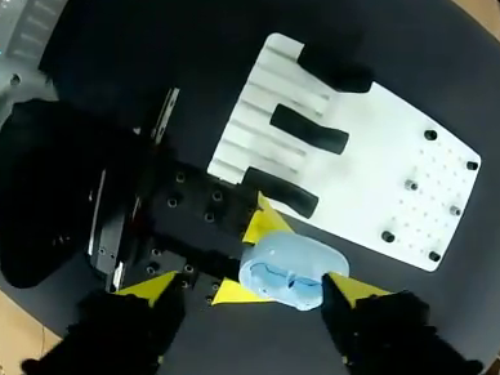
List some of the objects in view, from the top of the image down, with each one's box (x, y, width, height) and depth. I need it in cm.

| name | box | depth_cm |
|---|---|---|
| white perforated board | [207, 34, 274, 238] | 26.3 |
| black curved block | [298, 44, 76, 50] | 22.3 |
| black curved block | [271, 104, 78, 51] | 22.6 |
| black curved block | [242, 168, 76, 50] | 23.5 |

